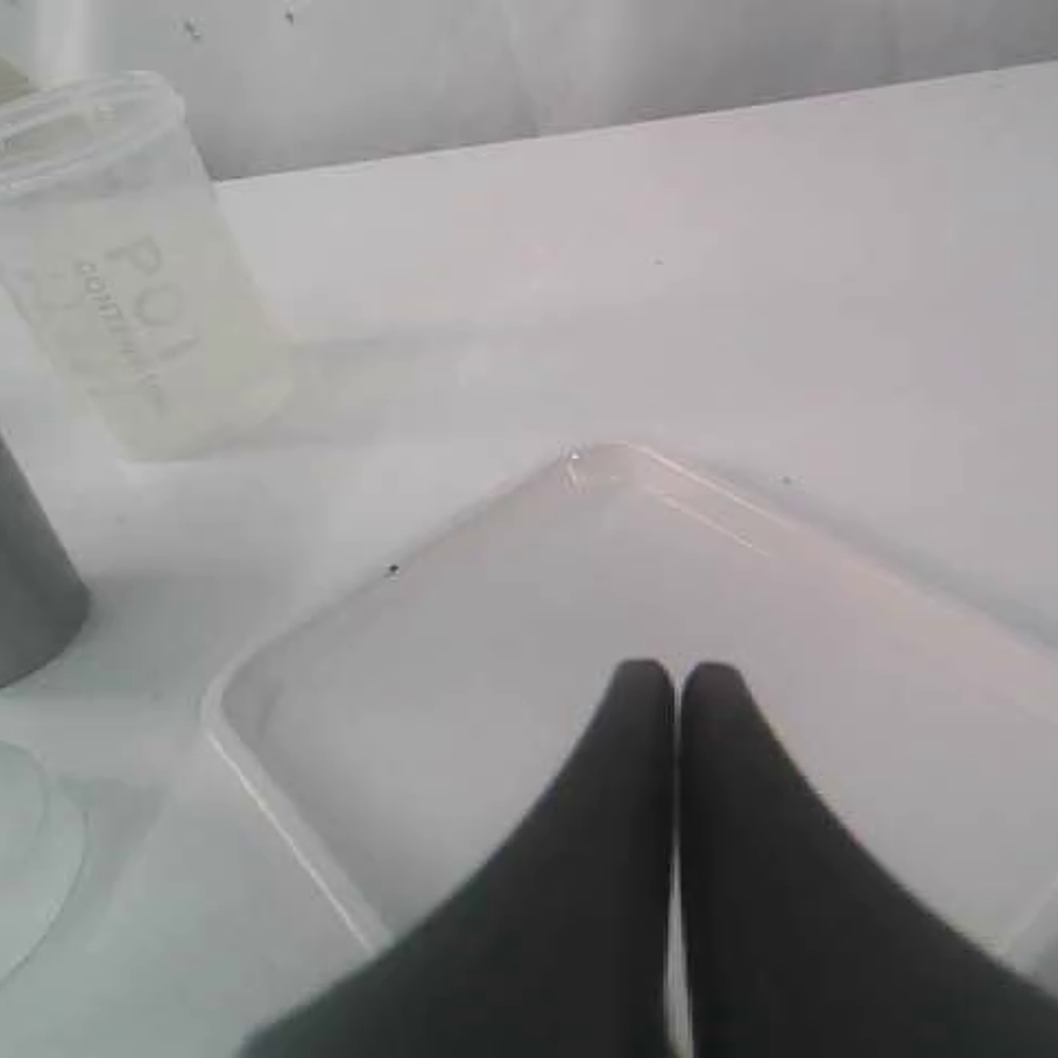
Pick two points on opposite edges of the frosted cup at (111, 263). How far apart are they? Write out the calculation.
Real size ≈ 16.6 cm
Opposite edges: (42, 91), (189, 453)
Apparent size = √((189 − 42)² + (453 − 91)²) = 391 px
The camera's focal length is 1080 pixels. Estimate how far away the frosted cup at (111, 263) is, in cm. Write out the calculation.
Depth = focal length × real size / apparent size = 1080 × 16.6 / 391 = 45.9 cm
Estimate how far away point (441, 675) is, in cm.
34.9
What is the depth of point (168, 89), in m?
0.461
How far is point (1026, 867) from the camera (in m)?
0.265
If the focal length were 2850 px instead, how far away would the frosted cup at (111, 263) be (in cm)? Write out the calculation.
Depth = focal length × real size / apparent size = 2850 × 16.6 / 391 = 121.0 cm
